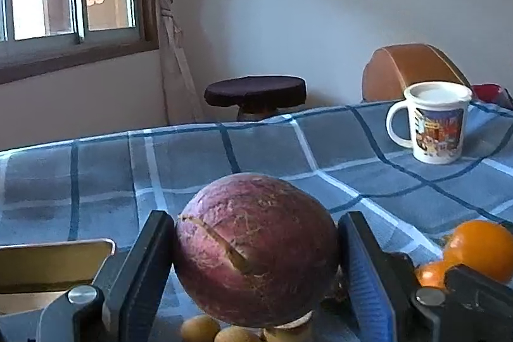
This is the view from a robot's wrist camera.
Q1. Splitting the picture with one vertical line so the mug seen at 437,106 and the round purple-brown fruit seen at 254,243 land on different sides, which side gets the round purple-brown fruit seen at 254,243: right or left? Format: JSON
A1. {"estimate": "left"}

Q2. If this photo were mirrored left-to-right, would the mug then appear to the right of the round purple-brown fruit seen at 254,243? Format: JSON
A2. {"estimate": "no"}

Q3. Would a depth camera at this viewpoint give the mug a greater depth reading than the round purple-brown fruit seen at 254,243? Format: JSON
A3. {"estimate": "yes"}

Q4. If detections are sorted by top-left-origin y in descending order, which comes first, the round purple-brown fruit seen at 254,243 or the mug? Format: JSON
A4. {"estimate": "the round purple-brown fruit"}

